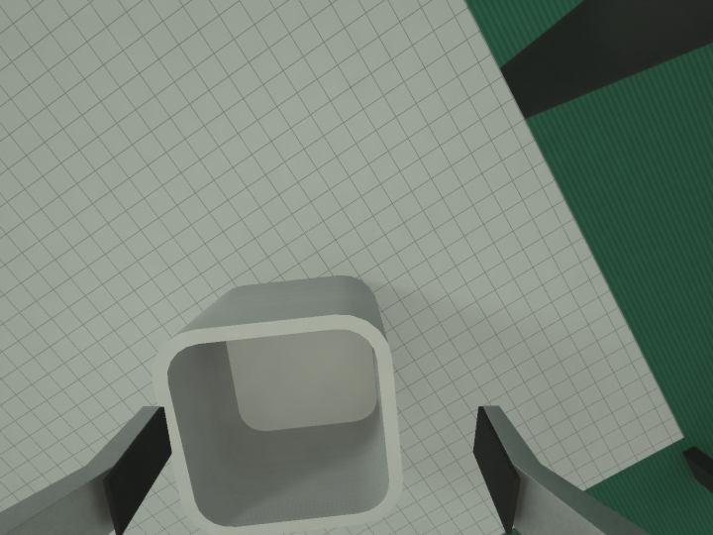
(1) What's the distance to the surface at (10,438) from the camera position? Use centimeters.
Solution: 28.6 centimetres
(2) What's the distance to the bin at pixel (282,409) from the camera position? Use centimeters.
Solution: 28.4 centimetres
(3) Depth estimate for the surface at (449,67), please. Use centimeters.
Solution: 24.0 centimetres
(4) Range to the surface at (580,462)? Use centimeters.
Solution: 30.4 centimetres
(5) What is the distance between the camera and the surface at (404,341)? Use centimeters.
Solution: 27.8 centimetres
